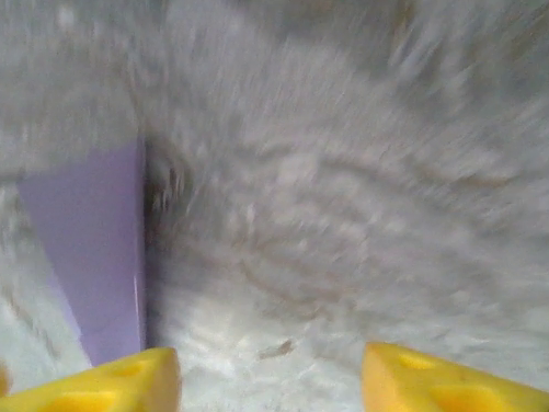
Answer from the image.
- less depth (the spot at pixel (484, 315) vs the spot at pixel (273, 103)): spot at pixel (484, 315)
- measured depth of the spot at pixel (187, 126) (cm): 26.1
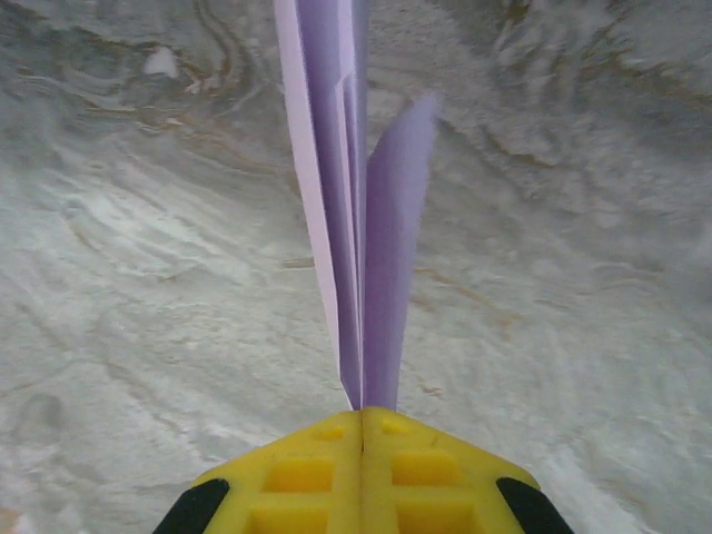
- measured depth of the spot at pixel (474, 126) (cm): 22.0
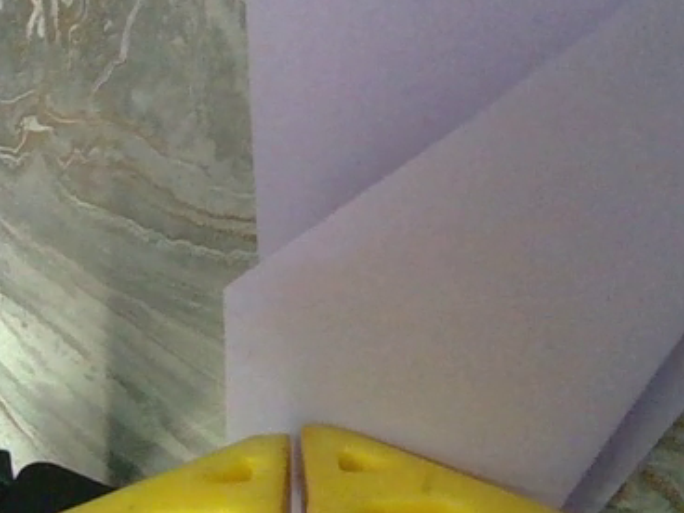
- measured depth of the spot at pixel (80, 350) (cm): 16.1
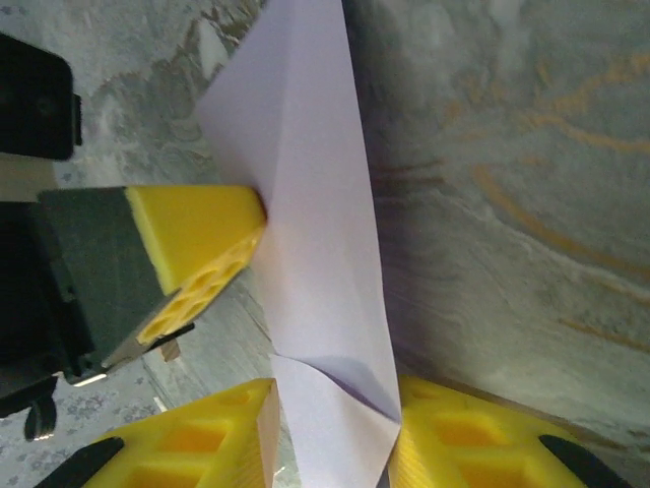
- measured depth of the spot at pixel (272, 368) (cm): 16.9
